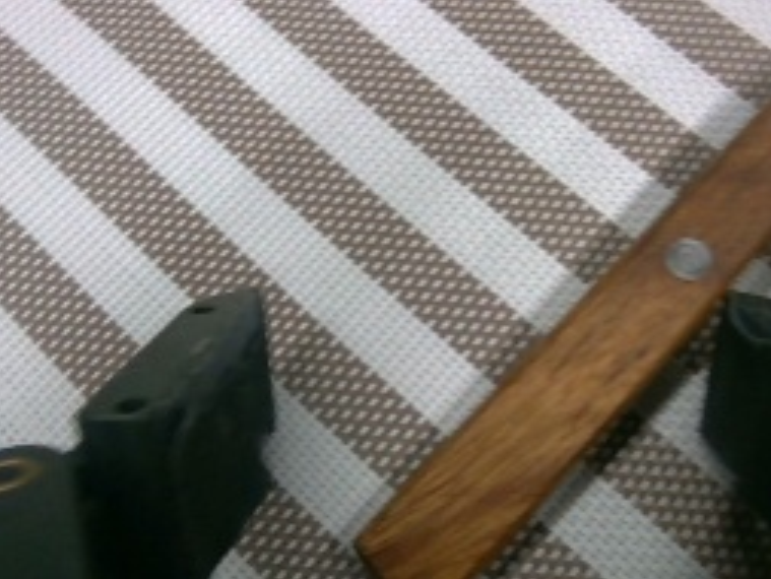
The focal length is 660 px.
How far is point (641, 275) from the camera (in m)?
0.10
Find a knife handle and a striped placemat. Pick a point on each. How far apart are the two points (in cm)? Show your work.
Knife handle: pixel (470, 498), depth ≈ 9.2 cm
Striped placemat: pixel (86, 159), depth ≈ 11.5 cm
Difference in the image plane ≈ 8.6 cm
Depth difference = 11.5 - 9.2 = 2.3 cm
Total distance = √(difference in the image plane² + depth difference²) = √(8.6² + 2.3²) = 8.9 cm
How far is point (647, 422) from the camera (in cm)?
10.0
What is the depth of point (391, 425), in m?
0.10
